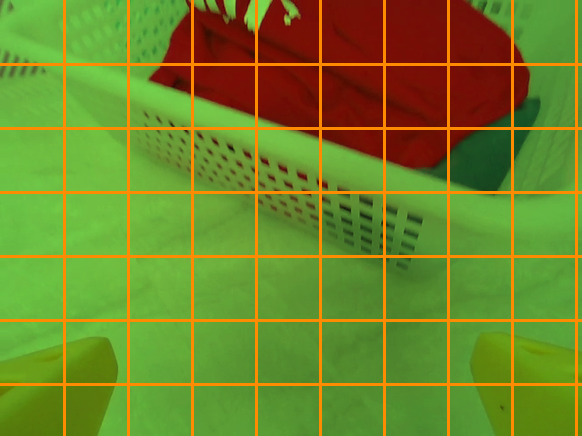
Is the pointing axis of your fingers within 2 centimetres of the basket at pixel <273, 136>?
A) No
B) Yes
A
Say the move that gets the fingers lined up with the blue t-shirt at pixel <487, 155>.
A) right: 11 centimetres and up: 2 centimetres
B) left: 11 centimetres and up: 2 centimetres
A
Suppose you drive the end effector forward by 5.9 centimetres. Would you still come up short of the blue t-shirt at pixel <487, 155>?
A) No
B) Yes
B
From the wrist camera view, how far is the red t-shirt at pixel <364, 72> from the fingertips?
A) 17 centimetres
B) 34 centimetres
A
